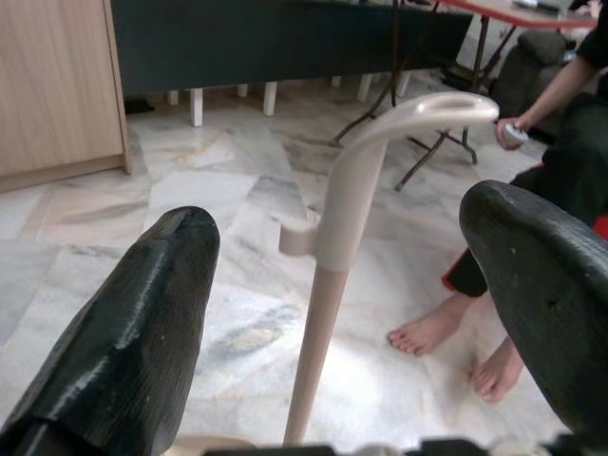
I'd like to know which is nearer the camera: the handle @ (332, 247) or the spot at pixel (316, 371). The handle @ (332, 247).
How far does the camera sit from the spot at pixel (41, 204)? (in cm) 112.5 centimeters.
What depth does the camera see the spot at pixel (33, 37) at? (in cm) 95.5 centimeters.
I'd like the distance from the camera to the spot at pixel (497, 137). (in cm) 99.2 centimeters.
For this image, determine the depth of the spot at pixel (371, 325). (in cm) 101.2 centimeters.
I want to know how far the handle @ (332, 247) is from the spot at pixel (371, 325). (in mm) 871 millimeters.
